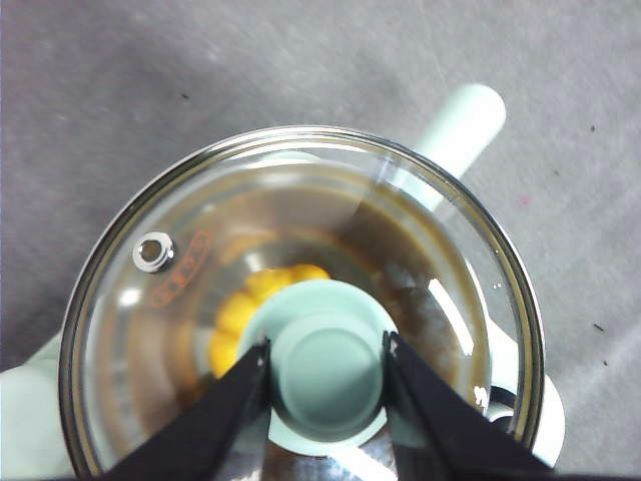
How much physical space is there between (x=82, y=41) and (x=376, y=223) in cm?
30.0

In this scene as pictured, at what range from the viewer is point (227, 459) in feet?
0.272

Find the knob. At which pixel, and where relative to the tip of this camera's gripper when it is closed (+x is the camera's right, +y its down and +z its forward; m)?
(327, 366), offset (-0.001, -0.001, -0.019)

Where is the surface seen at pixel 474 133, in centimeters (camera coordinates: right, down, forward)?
(7.4, -5.4, 23.1)

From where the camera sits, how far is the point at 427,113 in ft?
1.174

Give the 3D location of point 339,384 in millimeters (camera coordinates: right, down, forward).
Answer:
(2, 33, 103)

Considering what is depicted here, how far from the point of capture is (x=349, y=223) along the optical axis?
0.159 metres

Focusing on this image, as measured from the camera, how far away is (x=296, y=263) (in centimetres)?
15.9

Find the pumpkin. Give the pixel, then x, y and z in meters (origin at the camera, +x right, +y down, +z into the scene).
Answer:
(239,314), at (-0.030, 0.025, 0.156)

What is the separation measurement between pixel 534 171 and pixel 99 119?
32.9 cm

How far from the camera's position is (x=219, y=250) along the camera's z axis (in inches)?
5.97

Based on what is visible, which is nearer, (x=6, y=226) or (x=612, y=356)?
(x=6, y=226)

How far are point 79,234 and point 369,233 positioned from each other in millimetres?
240

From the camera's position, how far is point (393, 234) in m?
0.159

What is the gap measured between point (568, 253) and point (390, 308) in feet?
0.830

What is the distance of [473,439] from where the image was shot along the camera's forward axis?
2.92 inches

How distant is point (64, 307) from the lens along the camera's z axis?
0.304 metres

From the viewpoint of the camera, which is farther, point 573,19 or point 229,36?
point 573,19
